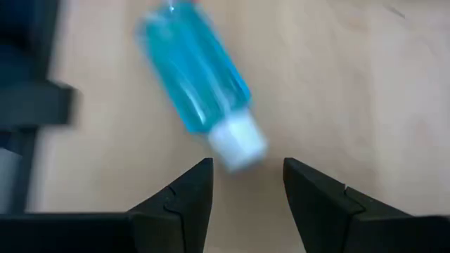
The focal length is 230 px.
### Relative to the gripper's current aim, how far over and up or down is the white cap at (239, 140)? (Unit: millimetres)
left 4mm and up 14mm

